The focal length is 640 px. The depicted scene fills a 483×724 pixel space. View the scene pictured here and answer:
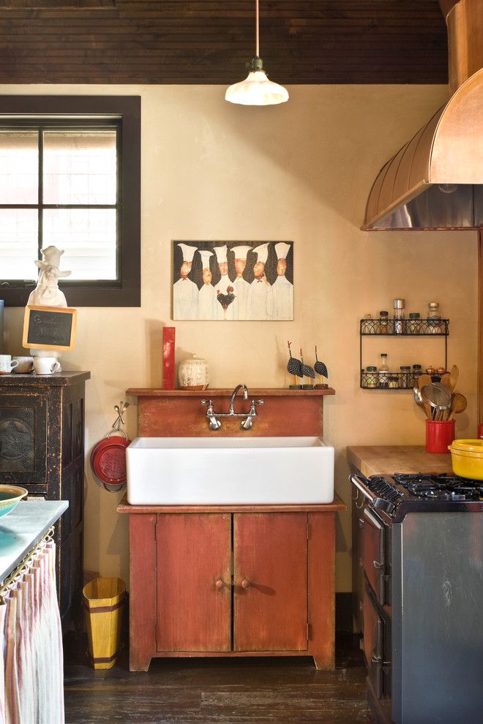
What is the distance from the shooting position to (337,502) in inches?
121

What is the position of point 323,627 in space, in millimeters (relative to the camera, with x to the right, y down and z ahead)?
(389, 1270, 3039)

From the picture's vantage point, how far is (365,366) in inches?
138

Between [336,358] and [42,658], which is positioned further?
[336,358]

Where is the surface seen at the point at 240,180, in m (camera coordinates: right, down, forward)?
(-0.01, -0.99, 3.47)

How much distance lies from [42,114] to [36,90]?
13 centimetres

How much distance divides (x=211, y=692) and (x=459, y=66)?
287cm

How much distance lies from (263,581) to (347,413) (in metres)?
1.02

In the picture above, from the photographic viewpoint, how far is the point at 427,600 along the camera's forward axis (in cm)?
223

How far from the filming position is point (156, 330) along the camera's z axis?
3488mm

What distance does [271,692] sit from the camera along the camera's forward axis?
9.29ft

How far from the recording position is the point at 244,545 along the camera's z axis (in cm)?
304

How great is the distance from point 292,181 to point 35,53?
1.51 metres

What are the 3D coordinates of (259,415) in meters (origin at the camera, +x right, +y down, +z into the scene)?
(0.10, 0.29, 3.42)

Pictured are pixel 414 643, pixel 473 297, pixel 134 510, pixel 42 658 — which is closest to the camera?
pixel 42 658

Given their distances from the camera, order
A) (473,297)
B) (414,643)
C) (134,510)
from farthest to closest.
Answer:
(473,297), (134,510), (414,643)

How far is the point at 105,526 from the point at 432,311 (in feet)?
7.03

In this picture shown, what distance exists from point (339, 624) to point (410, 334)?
5.33ft

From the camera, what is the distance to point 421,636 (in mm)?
2227

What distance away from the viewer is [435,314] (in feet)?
11.4

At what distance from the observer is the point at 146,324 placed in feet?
11.4

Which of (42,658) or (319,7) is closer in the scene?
(42,658)
